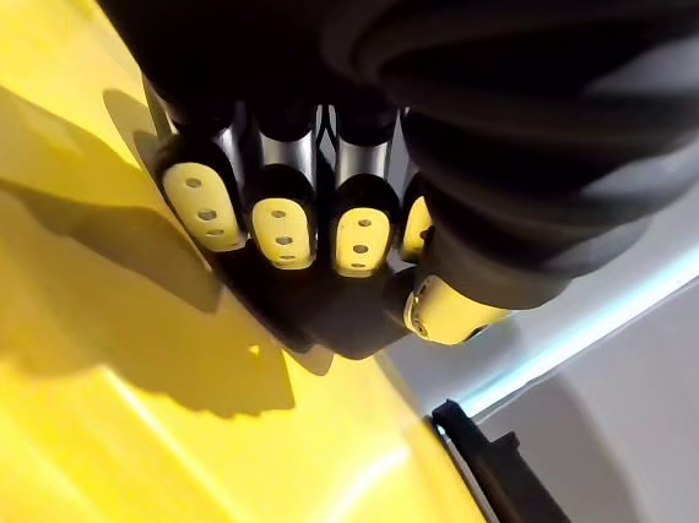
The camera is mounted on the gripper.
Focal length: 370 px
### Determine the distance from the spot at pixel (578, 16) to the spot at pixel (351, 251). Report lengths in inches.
2.9 in

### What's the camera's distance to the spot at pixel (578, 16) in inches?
1.8 in

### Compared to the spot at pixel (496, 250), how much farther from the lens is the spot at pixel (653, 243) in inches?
30.8 in

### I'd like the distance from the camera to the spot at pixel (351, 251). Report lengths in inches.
4.3 in

